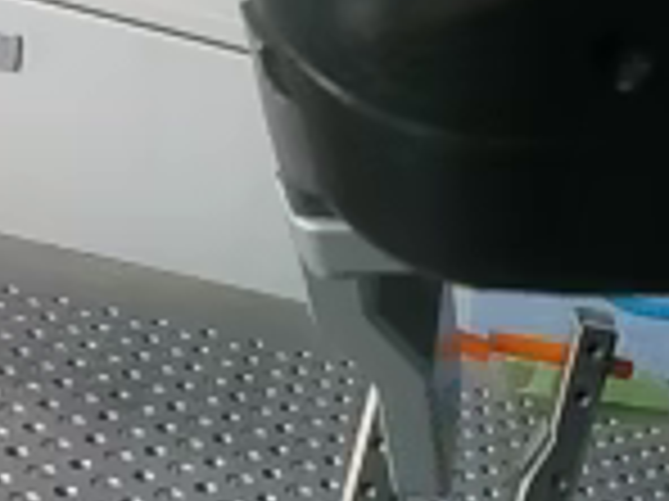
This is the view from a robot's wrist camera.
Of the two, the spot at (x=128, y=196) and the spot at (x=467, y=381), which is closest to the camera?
Going with the spot at (x=467, y=381).
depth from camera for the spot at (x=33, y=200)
Maybe 114.9cm.
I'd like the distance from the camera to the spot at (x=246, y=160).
I'd say 112.2cm.
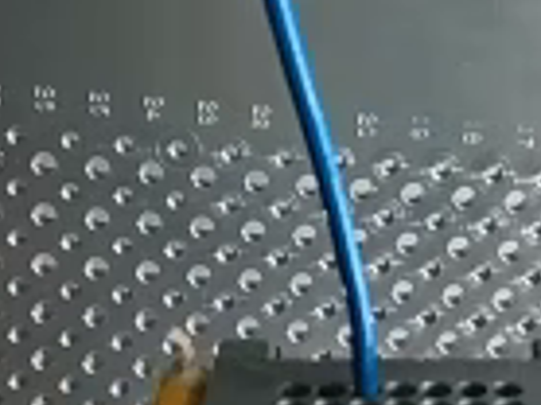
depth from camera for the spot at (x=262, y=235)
Maybe 45.4cm.
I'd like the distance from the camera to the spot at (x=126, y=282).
I'd say 46.3cm.
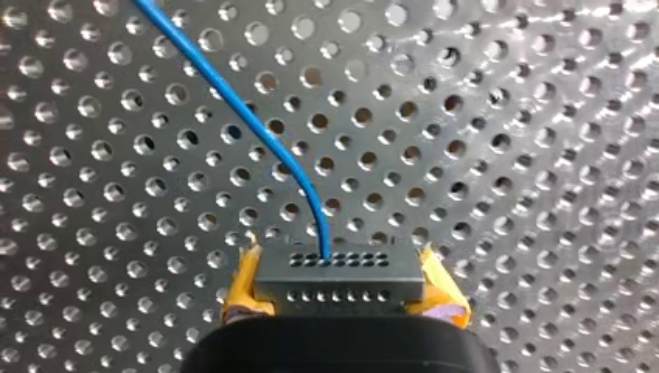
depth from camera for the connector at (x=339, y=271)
Maybe 12.0cm.
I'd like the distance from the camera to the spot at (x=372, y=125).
I'd say 21.1cm.
